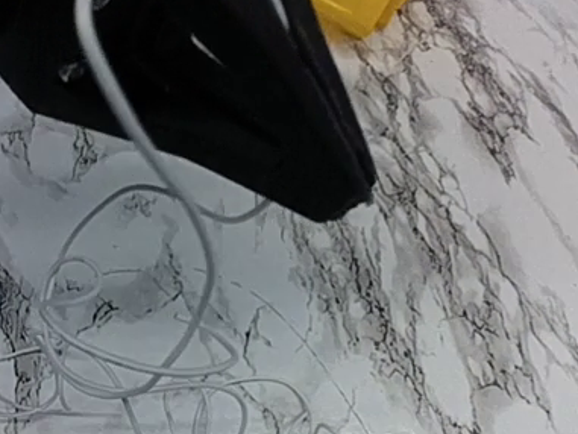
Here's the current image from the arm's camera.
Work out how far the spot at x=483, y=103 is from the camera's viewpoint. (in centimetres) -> 36.6 cm
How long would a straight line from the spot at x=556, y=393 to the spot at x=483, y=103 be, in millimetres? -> 207 mm
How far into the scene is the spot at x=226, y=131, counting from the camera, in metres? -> 0.109 m
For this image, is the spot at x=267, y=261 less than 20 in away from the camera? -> yes
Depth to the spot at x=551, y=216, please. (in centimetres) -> 32.8 cm
